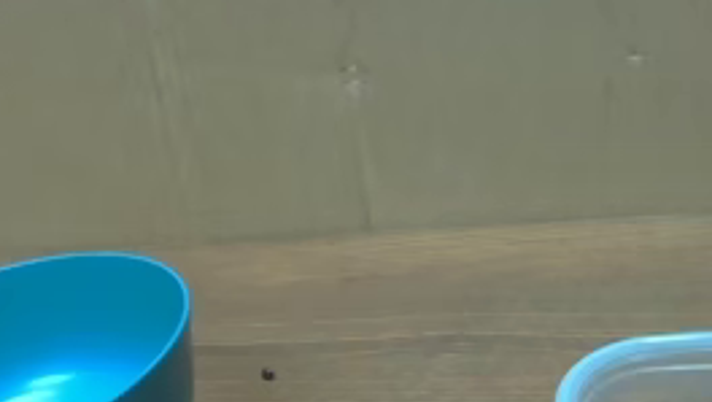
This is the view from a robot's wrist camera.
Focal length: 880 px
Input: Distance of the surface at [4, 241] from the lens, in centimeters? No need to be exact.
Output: Close to 74 centimeters.
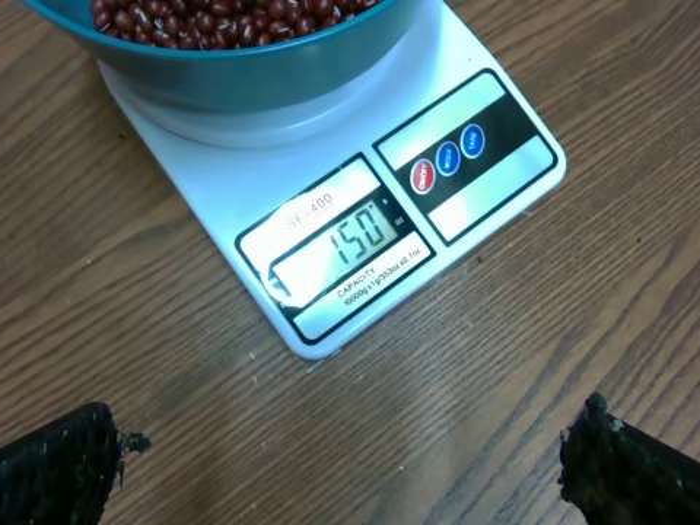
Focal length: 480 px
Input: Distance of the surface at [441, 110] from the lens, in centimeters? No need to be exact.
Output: Close to 21 centimeters.
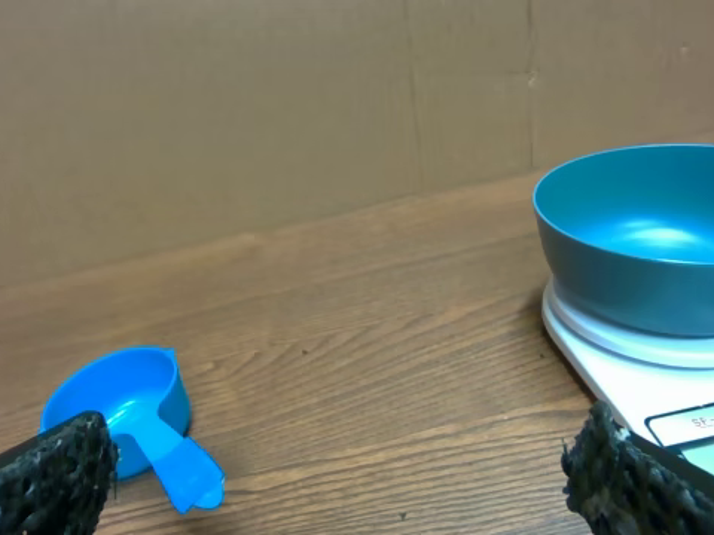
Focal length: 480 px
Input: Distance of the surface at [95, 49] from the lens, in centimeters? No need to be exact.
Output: Close to 50 centimeters.
